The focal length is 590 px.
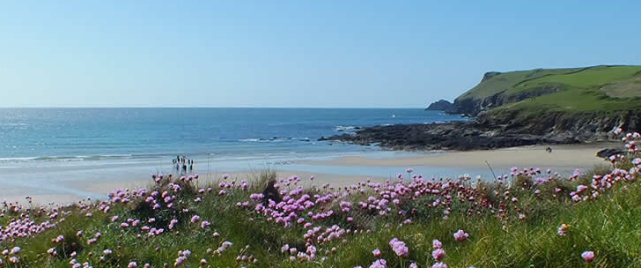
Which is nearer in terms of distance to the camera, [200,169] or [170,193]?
[170,193]

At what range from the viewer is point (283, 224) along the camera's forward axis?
7730mm

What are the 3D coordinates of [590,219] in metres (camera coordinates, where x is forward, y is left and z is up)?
(5.18, -2.46, -0.79)

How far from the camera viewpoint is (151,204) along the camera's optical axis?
8.53 metres

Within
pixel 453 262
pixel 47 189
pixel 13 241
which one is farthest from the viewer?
pixel 47 189

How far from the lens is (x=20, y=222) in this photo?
9.33m

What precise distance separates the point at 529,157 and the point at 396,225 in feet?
101

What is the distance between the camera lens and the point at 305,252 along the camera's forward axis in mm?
6414

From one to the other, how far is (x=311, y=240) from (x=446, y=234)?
5.32ft

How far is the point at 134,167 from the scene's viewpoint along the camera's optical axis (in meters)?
37.4

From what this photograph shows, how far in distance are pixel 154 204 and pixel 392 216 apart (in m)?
3.18

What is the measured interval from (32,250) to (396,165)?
28.9m

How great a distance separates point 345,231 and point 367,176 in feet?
69.7

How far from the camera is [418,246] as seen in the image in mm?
5741

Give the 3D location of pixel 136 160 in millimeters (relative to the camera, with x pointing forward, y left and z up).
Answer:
(43764, 13057, -1825)

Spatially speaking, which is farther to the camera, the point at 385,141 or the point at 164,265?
the point at 385,141

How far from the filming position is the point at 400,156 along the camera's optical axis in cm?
4218

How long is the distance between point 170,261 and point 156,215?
6.74ft

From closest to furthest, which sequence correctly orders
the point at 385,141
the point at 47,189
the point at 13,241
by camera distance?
1. the point at 13,241
2. the point at 47,189
3. the point at 385,141

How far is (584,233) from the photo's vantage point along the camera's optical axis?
4243 mm

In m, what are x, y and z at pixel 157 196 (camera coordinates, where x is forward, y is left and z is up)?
(8.68, 2.29, -0.88)

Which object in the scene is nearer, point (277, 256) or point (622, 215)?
point (622, 215)

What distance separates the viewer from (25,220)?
9359 mm
